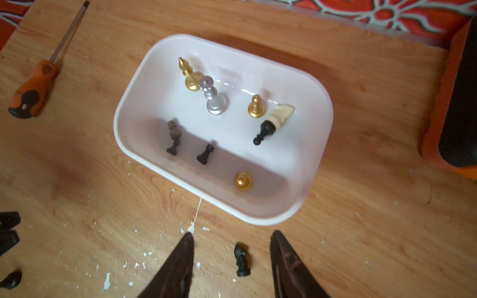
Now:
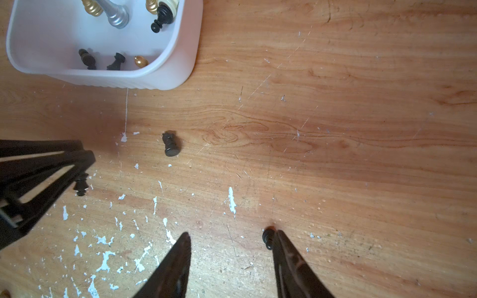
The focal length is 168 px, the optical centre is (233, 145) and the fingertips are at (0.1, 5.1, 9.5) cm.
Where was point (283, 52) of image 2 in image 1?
[376, 214]
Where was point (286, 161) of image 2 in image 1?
out of view
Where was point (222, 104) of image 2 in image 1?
[304, 240]
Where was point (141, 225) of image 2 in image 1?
out of view
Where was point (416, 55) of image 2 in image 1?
out of view
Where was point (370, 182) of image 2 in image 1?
out of view
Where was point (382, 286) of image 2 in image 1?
out of view
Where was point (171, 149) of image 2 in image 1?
[243, 270]
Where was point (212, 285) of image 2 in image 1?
out of view
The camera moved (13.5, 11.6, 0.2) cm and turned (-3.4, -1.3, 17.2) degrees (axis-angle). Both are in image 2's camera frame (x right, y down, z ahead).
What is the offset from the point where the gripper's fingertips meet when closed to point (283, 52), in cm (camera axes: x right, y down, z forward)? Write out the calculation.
In image 1: (376, 214)
Lens distortion: small
With the camera's turn undone = (376, 214) rotated by (3.4, 1.3, -17.2) degrees = (393, 158)
Parallax in x = 393 - 283 = 110 px
Pixels from centre = 393 - 233 = 160 px
Depth = (focal length × move right - pixels from centre × move ahead) / parallax = (168 × 13.5 - 160 × 0.2) / 110 = (2268 - 32) / 110 = 2236 / 110 = 20.3 cm
Right of the camera ≈ 6.1 cm
Down from the camera ≈ -10.5 cm
Offset = (right, down, depth) - fingertips = (6.1, -10.5, 20.3) - (0.1, 5.1, 9.5) = (6.0, -15.6, 10.8) cm
Between the fingers? no
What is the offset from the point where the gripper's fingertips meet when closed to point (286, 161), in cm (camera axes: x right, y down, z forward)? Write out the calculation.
In image 1: out of view, so can't triangulate
Depth by eye ≈ 19.0 cm
Right of the camera ≈ 6.1 cm
Down from the camera ≈ 1.7 cm
Offset = (right, down, depth) - fingertips = (6.1, 1.7, 19.0) - (0.1, 5.1, 9.5) = (6.0, -3.4, 9.5) cm
Between the fingers? no
